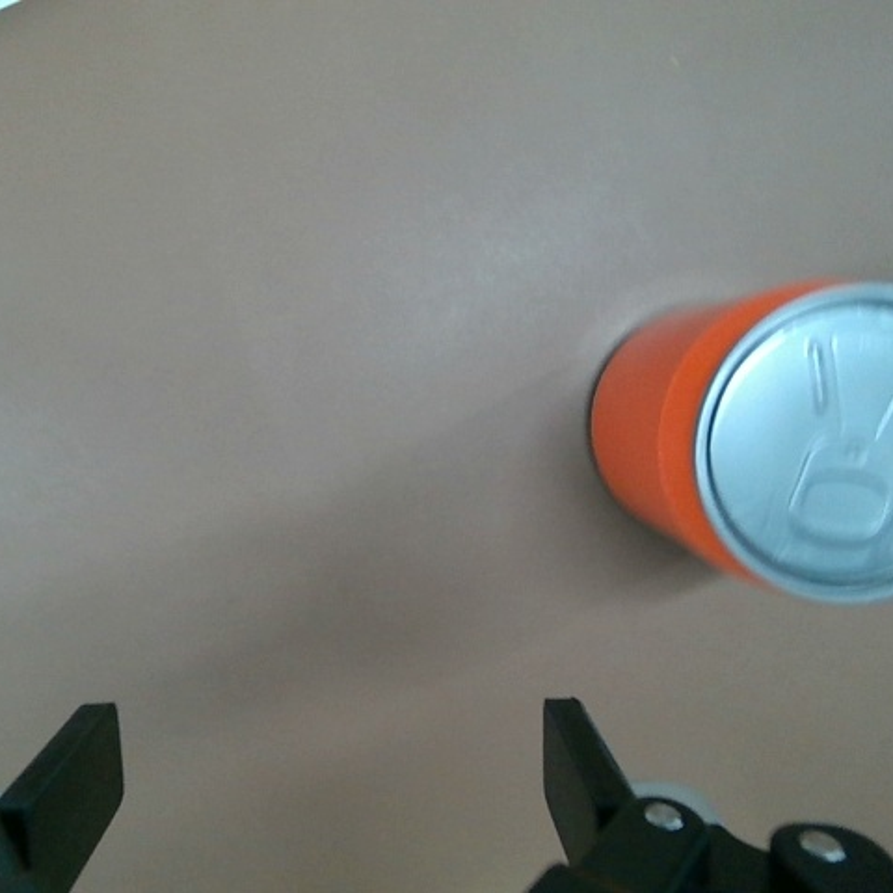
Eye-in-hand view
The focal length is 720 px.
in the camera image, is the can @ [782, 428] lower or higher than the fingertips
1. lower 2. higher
2.

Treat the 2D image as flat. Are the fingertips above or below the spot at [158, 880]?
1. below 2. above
2.

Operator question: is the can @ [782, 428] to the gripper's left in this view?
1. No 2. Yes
1.

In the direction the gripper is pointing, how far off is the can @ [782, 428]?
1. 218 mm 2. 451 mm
1.

